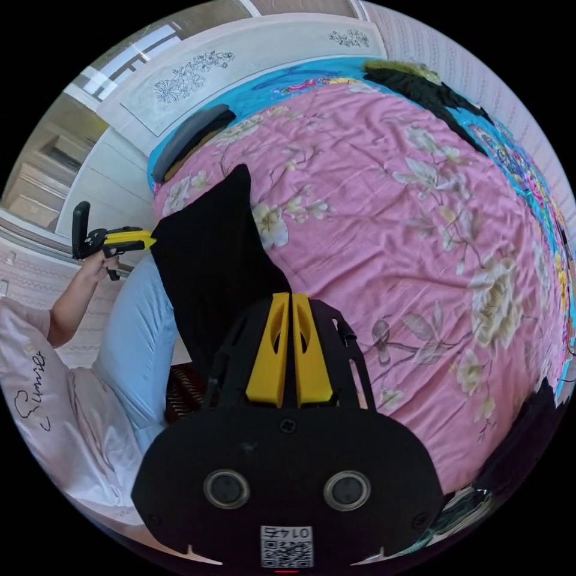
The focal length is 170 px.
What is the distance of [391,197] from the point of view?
0.269m

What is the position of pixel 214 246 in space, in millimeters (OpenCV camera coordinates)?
(-160, -100, 329)

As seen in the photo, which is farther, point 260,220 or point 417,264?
point 260,220

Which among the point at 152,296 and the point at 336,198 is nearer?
the point at 336,198

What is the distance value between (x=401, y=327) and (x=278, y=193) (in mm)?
351

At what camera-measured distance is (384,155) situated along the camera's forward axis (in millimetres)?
276

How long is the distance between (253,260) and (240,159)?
337mm

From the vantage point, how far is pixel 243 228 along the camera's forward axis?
32.1 cm

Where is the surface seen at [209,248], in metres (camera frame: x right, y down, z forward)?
(-0.175, -0.099, 0.332)

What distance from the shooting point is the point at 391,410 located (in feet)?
0.740

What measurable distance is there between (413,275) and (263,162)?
0.429 metres

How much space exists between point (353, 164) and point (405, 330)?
1.166 feet

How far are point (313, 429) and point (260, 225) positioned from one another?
341mm

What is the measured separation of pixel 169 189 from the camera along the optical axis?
1.515 feet

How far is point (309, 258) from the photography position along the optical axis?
0.288m

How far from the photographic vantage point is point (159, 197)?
486 millimetres

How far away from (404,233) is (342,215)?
0.120m

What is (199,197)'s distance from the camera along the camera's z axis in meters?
0.384

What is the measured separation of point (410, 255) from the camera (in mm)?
251

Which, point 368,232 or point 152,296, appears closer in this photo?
point 368,232

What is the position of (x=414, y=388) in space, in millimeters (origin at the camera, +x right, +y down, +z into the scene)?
(218, 164, 220)
